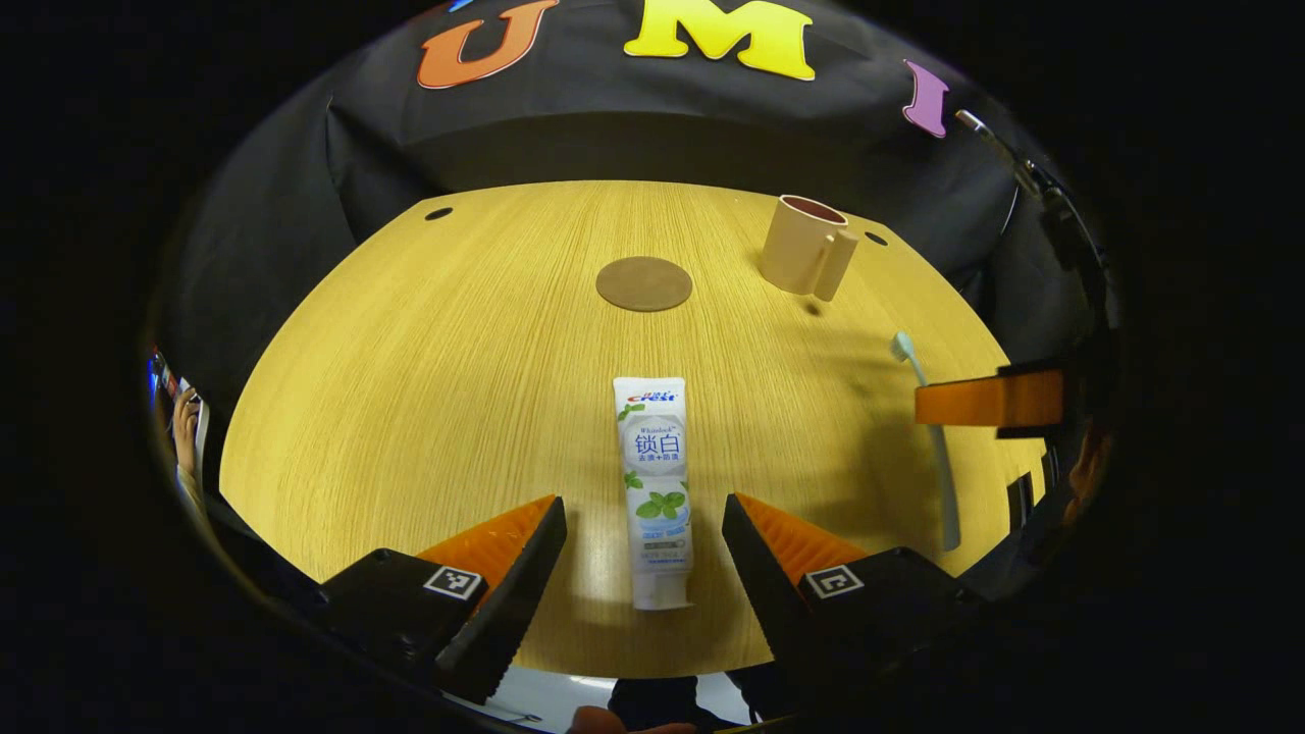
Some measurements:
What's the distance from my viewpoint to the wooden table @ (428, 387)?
approximately 20.2 centimetres
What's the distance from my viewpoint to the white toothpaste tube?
approximately 15.4 centimetres
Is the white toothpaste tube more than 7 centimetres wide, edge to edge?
no
